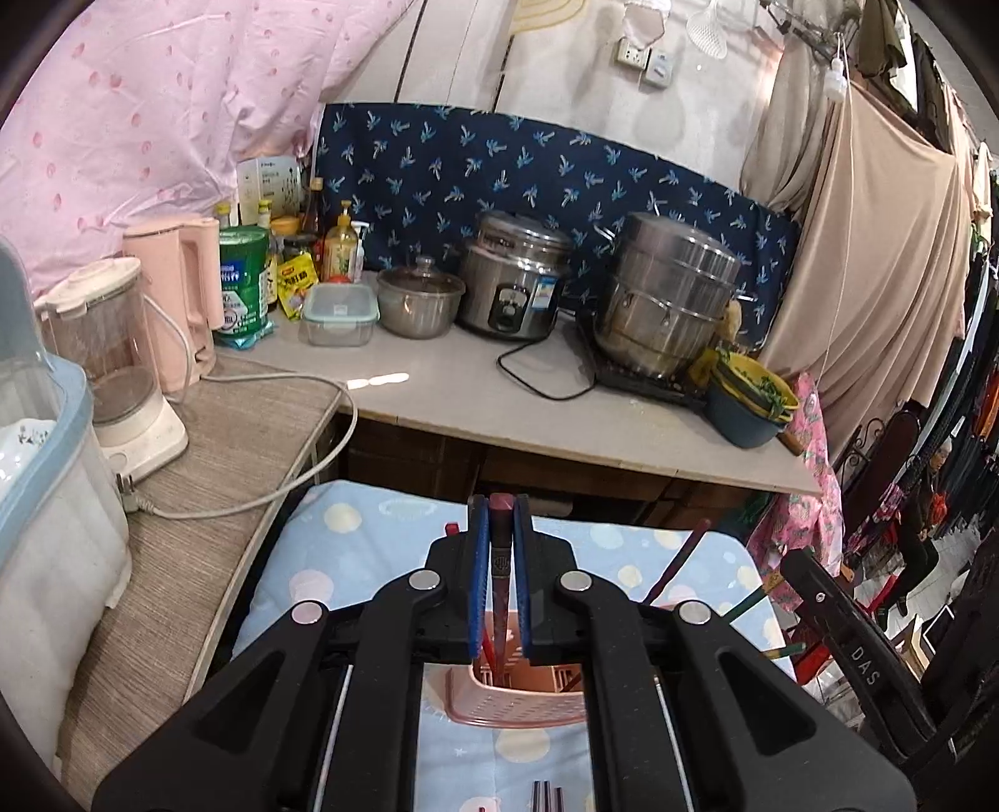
Quick one: is the rice cooker farther from the lens than the pink perforated basket at (x=519, y=703), or closer?
=> Farther
Which vertical direction in the frame gets the pink perforated basket at (x=519, y=703) over to the rice cooker?
=> Up
To put the pink kettle where the navy patterned cloth at (x=531, y=169) is, should it go right or left in the photo?
=> Right
The pink perforated basket at (x=519, y=703) is where the stacked steel steamer needs to go. Does it have to move closer to the camera or farther from the camera?
=> Closer
Would the stacked steel steamer have to shift to the right or to the left to be centred horizontally in the shot?
=> Left
Considering only the image's vertical axis, to reach the stacked steel steamer, which way does the navy patterned cloth at (x=531, y=169) need to move?
=> Down
In the image, to move the pink perforated basket at (x=519, y=703) to the small lidded pot at (x=420, y=300), is the direction down or up?
=> Up
